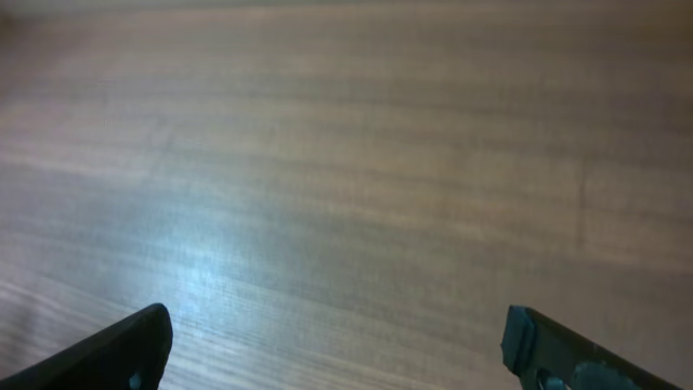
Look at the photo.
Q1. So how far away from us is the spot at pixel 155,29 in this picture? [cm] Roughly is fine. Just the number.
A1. 62

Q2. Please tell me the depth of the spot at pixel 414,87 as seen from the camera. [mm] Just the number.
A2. 416

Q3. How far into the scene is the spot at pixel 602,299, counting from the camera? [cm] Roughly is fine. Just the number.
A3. 25

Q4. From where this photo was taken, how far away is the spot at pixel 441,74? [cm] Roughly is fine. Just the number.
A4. 42

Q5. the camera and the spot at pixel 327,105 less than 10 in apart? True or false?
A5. false

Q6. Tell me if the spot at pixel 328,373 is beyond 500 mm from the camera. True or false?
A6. false

